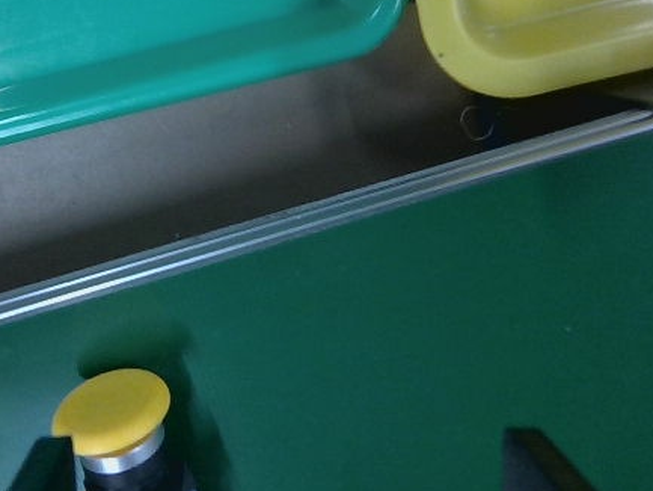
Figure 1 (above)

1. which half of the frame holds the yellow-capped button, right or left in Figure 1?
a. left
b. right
a
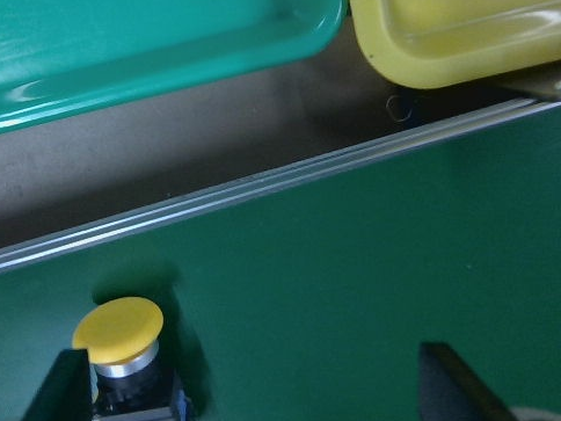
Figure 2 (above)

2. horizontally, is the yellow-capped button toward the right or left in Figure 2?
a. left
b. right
a
